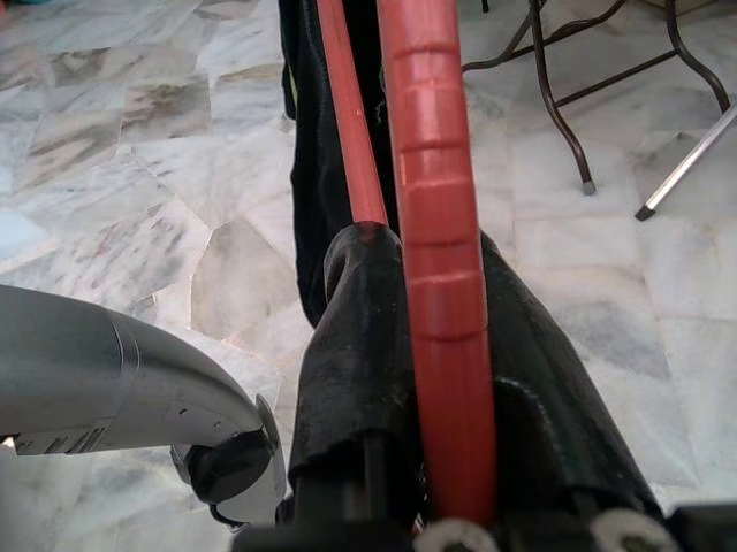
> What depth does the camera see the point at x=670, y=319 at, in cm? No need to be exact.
The point at x=670, y=319 sits about 91 cm away.
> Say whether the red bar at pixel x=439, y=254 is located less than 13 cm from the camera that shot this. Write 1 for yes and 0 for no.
1
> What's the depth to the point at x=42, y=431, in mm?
The point at x=42, y=431 sits about 257 mm away.
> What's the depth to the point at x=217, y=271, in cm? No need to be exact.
It's roughly 109 cm from the lens.
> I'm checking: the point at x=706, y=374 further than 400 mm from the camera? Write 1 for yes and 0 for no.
1
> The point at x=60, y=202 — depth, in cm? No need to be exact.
Somewhere near 136 cm.
